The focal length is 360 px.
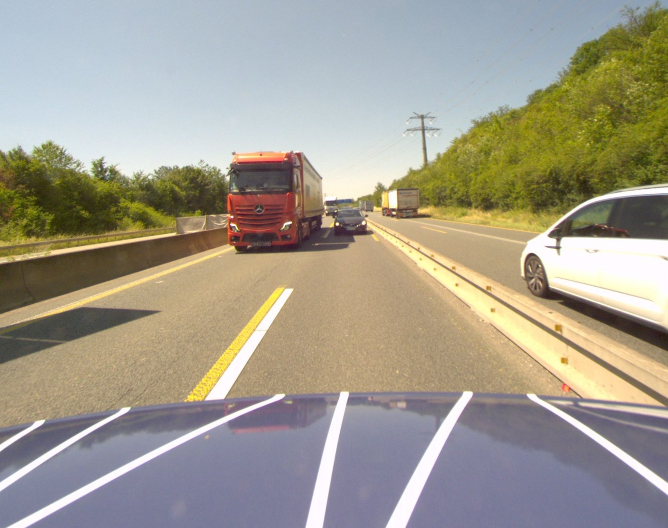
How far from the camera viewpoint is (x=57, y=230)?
3700 cm

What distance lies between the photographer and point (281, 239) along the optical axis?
13.0 meters

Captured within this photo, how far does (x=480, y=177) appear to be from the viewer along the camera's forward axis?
101 ft

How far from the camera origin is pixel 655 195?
14157 mm

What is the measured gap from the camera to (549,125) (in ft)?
93.5

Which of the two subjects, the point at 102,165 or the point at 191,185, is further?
the point at 191,185

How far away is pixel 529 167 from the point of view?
2223 cm

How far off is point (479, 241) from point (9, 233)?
36.7m

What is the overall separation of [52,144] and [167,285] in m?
45.0

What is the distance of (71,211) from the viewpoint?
3963cm

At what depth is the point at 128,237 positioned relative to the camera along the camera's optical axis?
4030cm

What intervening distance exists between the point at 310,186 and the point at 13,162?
1428 inches

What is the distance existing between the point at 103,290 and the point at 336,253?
7.11 m

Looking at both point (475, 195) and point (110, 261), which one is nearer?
point (110, 261)

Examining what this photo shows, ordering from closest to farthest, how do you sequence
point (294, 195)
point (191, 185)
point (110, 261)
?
1. point (110, 261)
2. point (294, 195)
3. point (191, 185)

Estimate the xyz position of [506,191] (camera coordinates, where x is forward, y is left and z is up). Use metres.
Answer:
(27.60, -13.56, 5.75)

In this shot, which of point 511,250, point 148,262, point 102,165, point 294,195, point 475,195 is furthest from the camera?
point 102,165

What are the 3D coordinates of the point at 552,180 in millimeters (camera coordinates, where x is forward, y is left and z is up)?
(20950, -13169, 5021)

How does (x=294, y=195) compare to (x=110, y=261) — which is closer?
(x=110, y=261)

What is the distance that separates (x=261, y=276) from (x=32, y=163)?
133ft

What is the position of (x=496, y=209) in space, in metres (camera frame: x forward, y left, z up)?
(30.61, -14.10, 4.78)

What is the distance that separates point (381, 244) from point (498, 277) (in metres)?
7.76

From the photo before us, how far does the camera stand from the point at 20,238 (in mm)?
29178
